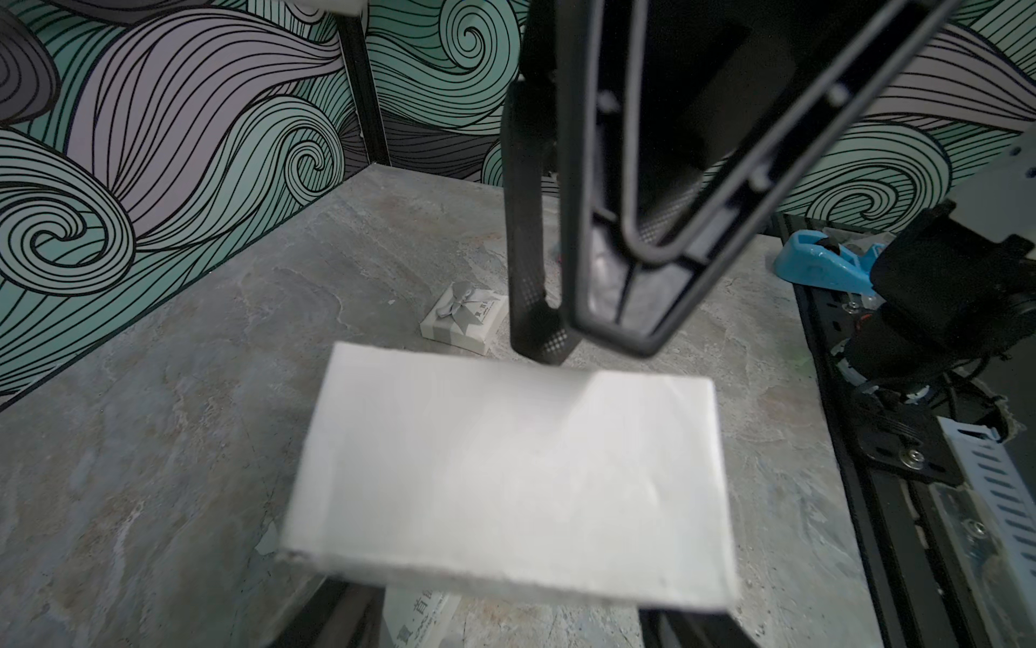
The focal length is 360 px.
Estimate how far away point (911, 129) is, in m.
0.47
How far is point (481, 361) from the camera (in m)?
0.07
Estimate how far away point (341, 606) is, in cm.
6.3
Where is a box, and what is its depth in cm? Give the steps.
Pixel: (462, 322)
Endpoints: (435, 306), (498, 328)
Apparent span = sqrt((498 - 435)^2 + (328 - 306)^2) = 67 px
Actual span: about 7.4 cm
Distance from the camera = focal length * actual span / apparent span = 360 * 7.4 / 67 = 39.8 cm
